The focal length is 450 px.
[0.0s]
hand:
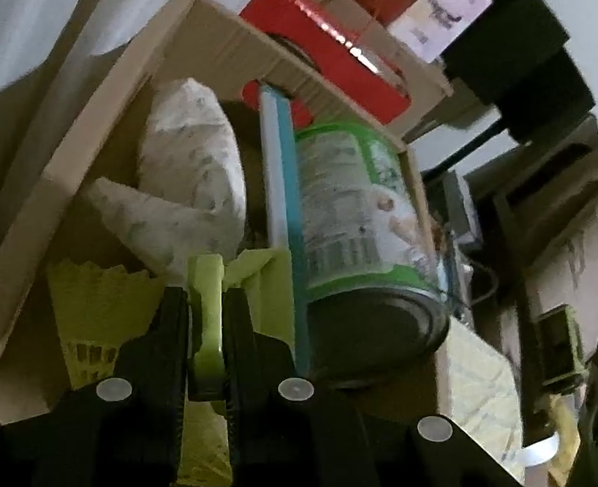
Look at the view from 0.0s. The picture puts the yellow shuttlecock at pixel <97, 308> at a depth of 0.178 m.
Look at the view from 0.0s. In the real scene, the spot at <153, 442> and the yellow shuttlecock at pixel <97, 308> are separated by 0.124 m, point to point.
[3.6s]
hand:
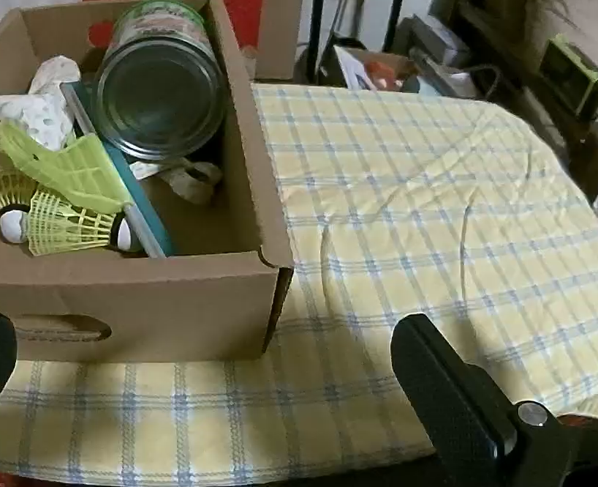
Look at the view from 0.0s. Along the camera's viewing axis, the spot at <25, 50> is 0.215 m out.
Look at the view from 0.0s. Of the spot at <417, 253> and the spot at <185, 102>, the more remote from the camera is the spot at <185, 102>.
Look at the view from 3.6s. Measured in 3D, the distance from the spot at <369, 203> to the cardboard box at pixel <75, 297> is 0.251 m.
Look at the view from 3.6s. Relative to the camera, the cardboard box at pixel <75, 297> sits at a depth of 0.190 m.
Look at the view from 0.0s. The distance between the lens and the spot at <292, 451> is 0.073 m.
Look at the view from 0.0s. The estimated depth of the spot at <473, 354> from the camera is 0.509 m.
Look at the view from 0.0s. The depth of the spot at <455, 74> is 0.772 m.
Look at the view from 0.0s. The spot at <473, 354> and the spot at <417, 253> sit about 0.332 m from each other.
